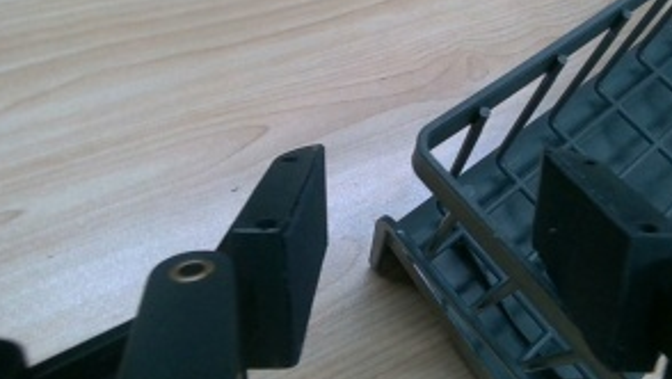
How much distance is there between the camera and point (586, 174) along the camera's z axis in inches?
3.33

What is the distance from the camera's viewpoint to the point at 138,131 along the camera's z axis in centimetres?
22.0

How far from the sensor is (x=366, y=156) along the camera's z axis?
21.7 cm

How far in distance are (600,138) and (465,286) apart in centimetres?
9.6

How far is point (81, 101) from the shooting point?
8.85 inches

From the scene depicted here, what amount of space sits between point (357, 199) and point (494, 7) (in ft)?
0.438

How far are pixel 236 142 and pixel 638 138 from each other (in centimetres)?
18.1

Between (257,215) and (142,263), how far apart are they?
0.131 metres

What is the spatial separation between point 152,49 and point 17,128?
6.5 centimetres

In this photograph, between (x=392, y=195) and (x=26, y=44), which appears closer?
(x=392, y=195)

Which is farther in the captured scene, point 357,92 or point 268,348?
point 357,92

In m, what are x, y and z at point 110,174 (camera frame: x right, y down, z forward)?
(-0.091, -0.006, 0.212)

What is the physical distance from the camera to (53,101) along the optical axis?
224 mm

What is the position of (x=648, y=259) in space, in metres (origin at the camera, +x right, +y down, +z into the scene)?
(0.045, 0.010, 0.068)

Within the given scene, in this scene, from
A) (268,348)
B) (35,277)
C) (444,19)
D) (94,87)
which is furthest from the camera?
(444,19)

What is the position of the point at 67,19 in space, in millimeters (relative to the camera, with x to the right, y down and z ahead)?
(-126, -81, 242)

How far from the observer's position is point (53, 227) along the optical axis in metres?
0.203

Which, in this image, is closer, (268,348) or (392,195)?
(268,348)

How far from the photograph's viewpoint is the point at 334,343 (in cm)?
18.7

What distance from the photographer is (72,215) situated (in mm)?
205

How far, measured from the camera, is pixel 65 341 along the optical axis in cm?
18.6

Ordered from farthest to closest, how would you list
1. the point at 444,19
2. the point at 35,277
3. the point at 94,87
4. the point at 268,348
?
the point at 444,19
the point at 94,87
the point at 35,277
the point at 268,348

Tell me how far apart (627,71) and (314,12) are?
0.157m
